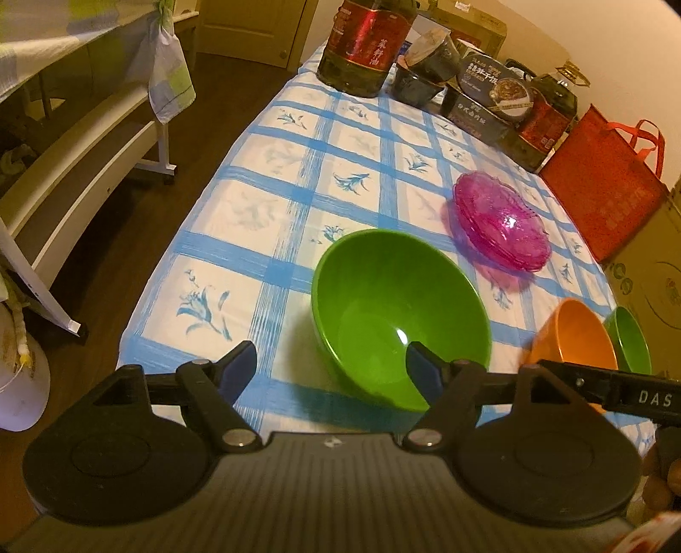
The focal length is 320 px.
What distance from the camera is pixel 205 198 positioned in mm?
325

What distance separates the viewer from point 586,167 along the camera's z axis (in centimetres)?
61.0

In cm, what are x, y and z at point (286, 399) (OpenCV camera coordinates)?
(-3.6, 10.2, 23.4)

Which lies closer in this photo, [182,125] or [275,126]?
[275,126]

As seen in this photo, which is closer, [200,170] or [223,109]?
[200,170]

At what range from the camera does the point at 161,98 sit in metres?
0.684

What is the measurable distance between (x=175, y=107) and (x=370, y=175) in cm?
66.0

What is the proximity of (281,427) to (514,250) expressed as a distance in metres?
0.412

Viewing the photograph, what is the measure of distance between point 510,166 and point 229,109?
123.0 centimetres

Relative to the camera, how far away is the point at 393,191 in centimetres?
44.1

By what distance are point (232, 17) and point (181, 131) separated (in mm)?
1119

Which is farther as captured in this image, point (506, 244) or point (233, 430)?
point (506, 244)

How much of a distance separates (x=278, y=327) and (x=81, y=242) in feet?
2.779

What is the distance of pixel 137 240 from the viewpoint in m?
0.801

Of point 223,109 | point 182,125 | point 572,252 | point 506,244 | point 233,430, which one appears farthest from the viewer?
point 223,109

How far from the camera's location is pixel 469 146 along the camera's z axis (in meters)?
0.666

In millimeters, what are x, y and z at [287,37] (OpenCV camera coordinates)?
(-282, -1480, 1613)

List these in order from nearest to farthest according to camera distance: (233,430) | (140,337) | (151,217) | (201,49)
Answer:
(233,430) → (140,337) → (151,217) → (201,49)

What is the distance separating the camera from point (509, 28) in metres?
1.264

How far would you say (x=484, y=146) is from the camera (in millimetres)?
705

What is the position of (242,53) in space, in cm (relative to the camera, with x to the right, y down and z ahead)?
(-59.6, -144.6, 170.9)

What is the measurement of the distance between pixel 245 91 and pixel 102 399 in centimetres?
175.4

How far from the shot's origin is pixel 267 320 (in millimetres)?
269
